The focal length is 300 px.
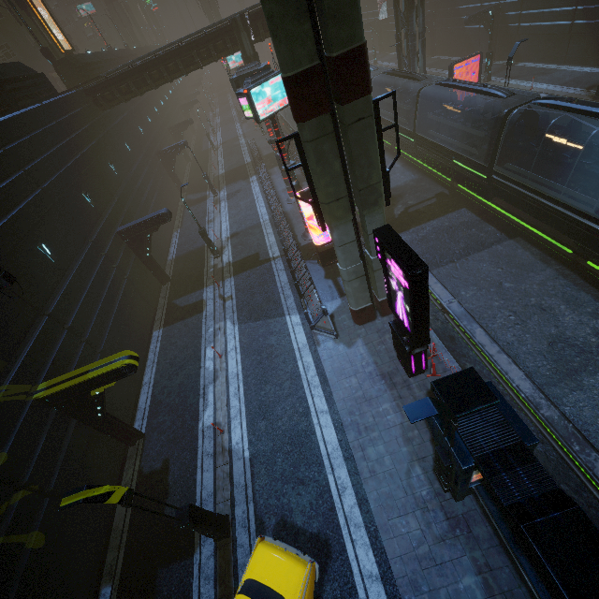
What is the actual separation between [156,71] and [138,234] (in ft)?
43.5

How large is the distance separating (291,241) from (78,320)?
41.2ft

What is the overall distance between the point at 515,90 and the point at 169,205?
113 ft

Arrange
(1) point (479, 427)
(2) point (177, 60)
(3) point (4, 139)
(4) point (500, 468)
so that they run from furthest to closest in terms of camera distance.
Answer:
(2) point (177, 60) > (3) point (4, 139) > (1) point (479, 427) > (4) point (500, 468)

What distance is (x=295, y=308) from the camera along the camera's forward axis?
16.6m

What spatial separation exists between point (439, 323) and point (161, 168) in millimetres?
32238

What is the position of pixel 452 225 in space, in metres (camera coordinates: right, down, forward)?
(9.65, -4.69, 18.89)

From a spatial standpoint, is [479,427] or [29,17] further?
[29,17]

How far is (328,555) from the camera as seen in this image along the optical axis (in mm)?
8938

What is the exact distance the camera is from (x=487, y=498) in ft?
26.5

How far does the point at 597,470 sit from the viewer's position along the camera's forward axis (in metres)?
8.66

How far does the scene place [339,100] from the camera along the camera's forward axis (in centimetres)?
820

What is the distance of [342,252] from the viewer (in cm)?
1138

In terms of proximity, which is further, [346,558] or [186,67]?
[186,67]

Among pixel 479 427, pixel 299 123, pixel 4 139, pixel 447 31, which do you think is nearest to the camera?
pixel 479 427

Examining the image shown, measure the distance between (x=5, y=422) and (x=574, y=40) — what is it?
45.3 meters

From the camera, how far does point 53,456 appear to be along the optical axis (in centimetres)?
1034

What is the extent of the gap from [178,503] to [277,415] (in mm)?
4807

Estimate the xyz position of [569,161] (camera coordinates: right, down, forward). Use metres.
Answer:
(11.40, -5.83, 12.64)

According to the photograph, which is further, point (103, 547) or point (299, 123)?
point (103, 547)

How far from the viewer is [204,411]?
13781 millimetres

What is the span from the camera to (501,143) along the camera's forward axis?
15438 mm

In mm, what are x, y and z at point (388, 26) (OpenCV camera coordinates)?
(15342, -46828, 51406)
